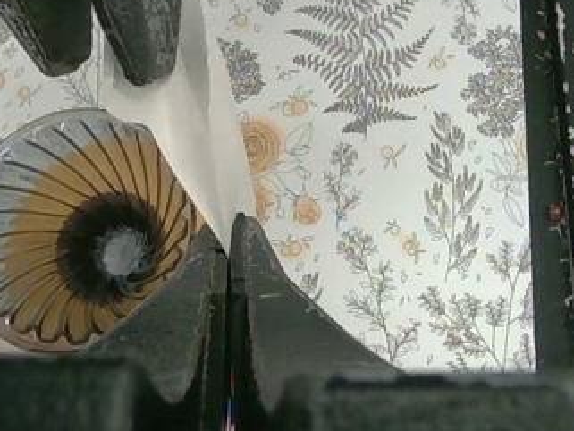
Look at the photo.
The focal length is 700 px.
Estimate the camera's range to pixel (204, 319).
9.3 centimetres or so.
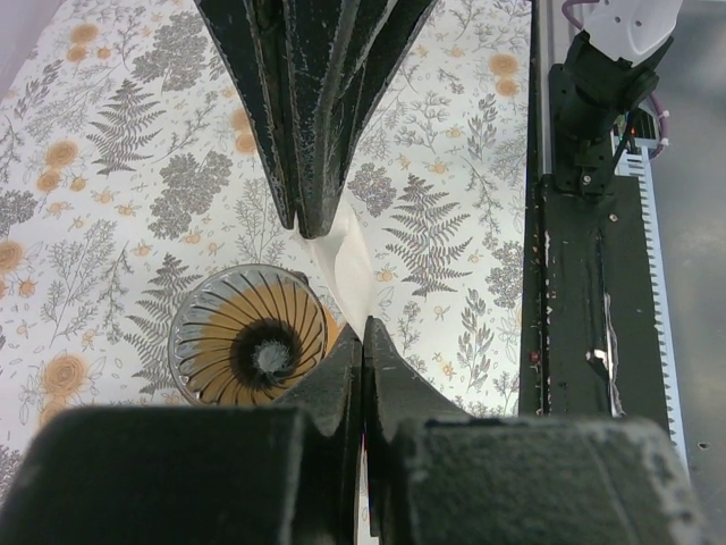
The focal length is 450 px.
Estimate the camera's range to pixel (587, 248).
49.6 centimetres or so.
